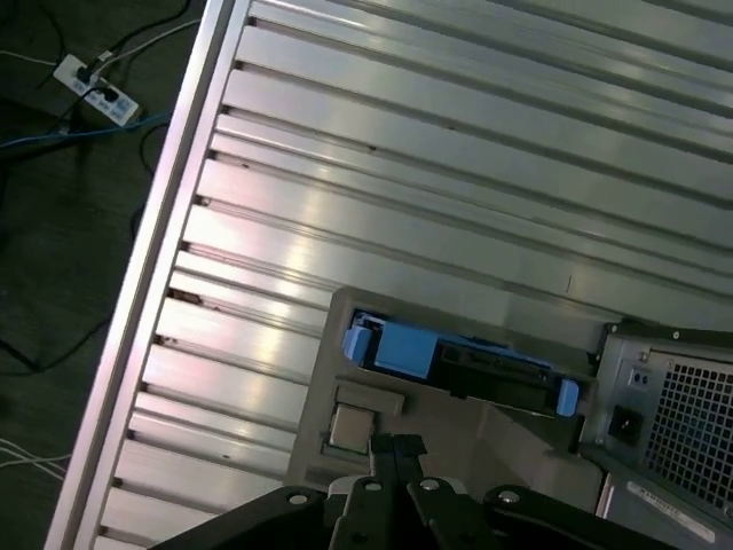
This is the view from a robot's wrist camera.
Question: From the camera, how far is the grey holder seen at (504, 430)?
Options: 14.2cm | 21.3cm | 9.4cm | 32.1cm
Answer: 32.1cm

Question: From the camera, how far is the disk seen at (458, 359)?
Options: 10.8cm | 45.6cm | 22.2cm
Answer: 22.2cm

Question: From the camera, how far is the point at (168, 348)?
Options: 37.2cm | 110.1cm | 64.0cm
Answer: 37.2cm

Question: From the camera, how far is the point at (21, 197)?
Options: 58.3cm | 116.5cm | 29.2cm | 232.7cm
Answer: 116.5cm

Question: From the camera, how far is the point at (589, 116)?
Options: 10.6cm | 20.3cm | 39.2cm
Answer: 39.2cm

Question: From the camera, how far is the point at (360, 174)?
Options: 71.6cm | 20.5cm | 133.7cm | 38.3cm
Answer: 38.3cm

